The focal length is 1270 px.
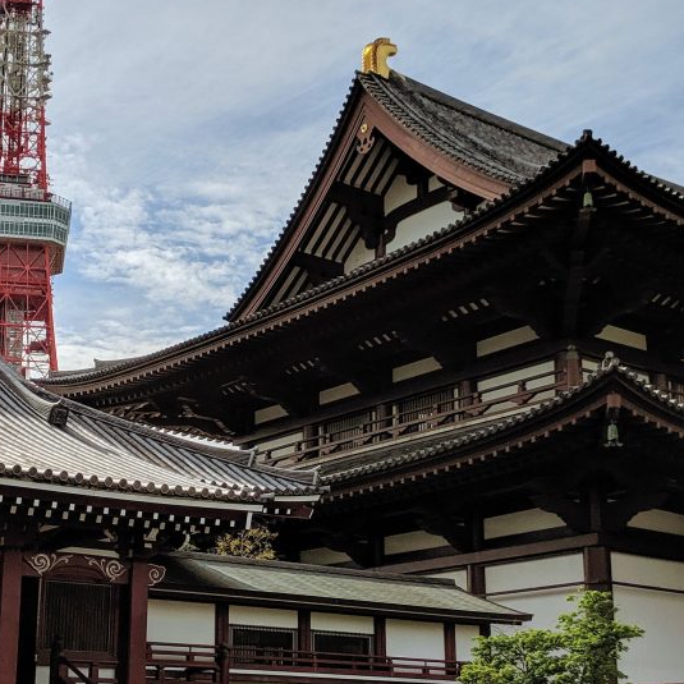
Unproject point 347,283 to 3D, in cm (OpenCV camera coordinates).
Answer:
(10, -127, 2799)

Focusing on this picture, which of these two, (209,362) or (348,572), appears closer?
(348,572)

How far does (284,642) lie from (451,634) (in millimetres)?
3502

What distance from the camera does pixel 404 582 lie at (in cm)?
2529

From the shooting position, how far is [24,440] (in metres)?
19.2

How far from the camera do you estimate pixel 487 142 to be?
3382cm

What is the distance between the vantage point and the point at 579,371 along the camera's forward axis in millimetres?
26007

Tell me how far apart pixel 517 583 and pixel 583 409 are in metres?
5.05

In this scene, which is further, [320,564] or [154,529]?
[320,564]

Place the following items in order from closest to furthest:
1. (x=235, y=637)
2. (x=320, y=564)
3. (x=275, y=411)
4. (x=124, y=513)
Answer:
(x=124, y=513), (x=235, y=637), (x=320, y=564), (x=275, y=411)

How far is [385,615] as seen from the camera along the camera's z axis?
23.5m

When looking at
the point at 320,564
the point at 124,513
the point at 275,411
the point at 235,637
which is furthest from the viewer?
the point at 275,411

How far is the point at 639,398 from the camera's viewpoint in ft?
71.6

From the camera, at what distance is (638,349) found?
27749 millimetres

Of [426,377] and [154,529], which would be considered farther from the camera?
[426,377]

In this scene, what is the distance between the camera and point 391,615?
2355cm

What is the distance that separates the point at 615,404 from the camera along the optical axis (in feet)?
70.4

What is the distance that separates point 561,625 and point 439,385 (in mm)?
8557

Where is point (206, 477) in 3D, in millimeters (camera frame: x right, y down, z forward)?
(-2128, 2129, 19840)

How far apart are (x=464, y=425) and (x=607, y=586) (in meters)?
5.08

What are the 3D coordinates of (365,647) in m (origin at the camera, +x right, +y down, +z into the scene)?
(0.43, 5.67, 23.44)

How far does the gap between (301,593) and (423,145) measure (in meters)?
11.8

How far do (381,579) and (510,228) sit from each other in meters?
7.28
